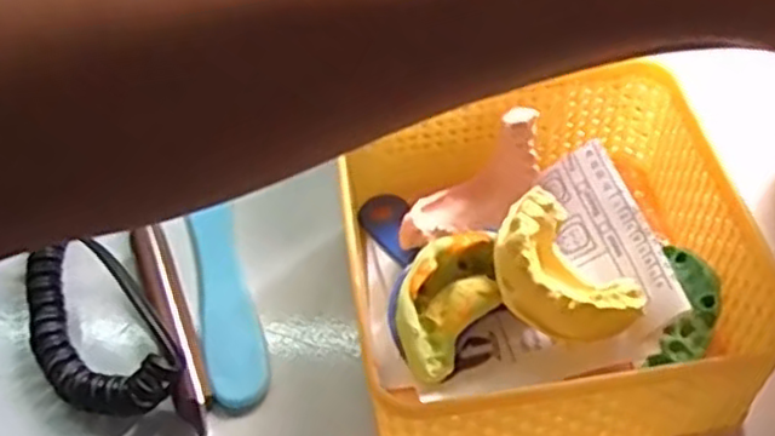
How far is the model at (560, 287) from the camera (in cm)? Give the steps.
Edge pixels: (510, 207), (626, 328)
True size ≈ 5.8 cm
Apparent size = √((626 − 510)² + (328 − 207)²) = 168 px
Focal length ≈ 820 px
Depth = focal length × true size ÷ apparent size = 820 × 5.8 ÷ 168 = 28.3 cm
